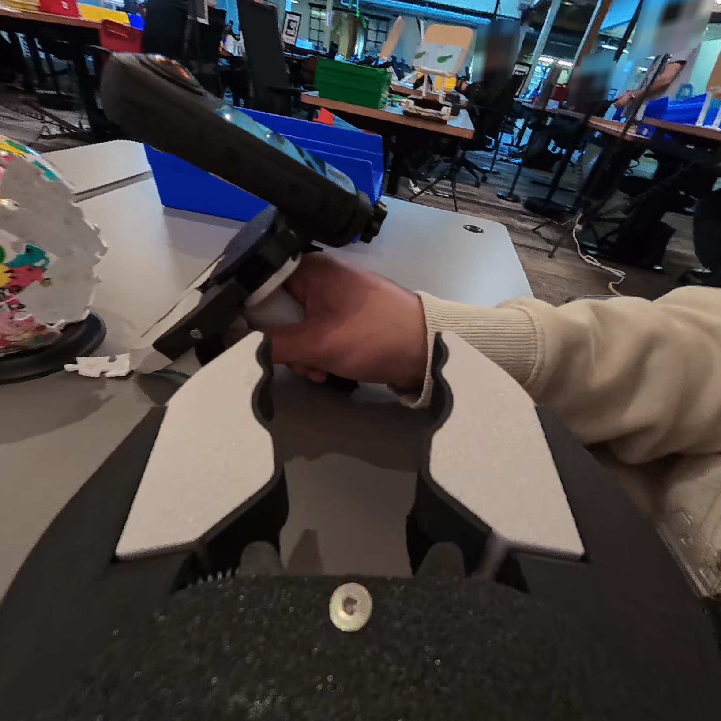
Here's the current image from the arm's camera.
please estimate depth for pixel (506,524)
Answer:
It's about 6.4 cm away.
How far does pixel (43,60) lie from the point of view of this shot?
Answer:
Its depth is about 368.9 cm.
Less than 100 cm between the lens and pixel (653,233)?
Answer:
No
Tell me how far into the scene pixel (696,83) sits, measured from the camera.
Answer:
Around 254.0 cm.
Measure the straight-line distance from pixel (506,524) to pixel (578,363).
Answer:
~19.0 cm
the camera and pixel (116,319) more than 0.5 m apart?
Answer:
No
